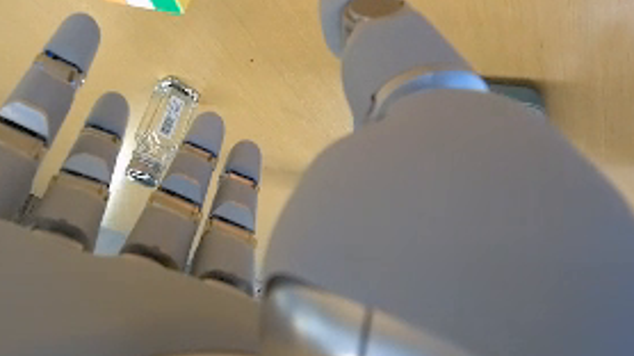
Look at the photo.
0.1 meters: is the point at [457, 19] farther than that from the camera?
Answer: yes
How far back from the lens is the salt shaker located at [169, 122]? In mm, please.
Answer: 478 millimeters, roughly.
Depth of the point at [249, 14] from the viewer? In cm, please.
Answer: 36.6 centimeters or so.
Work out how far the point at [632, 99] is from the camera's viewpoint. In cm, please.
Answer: Roughly 35.3 centimeters from the viewpoint.
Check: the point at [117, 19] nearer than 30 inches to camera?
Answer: yes
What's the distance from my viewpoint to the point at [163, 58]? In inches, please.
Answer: The depth is 18.0 inches.
